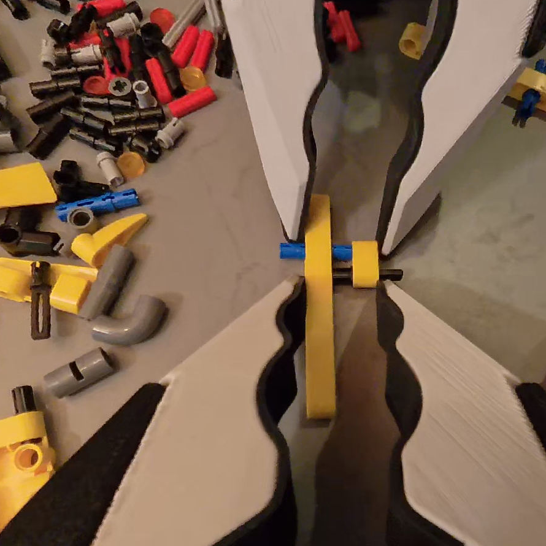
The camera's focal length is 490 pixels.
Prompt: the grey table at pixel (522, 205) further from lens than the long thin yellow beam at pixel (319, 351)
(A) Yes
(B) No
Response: A

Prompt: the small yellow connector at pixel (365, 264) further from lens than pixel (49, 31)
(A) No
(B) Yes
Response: A

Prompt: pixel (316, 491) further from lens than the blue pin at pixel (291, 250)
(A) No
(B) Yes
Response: A

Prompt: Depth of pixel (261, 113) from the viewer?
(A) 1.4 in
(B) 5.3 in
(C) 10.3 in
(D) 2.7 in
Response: B

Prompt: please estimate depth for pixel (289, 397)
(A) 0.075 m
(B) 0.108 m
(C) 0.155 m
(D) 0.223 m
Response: B

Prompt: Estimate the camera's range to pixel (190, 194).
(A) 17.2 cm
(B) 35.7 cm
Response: A

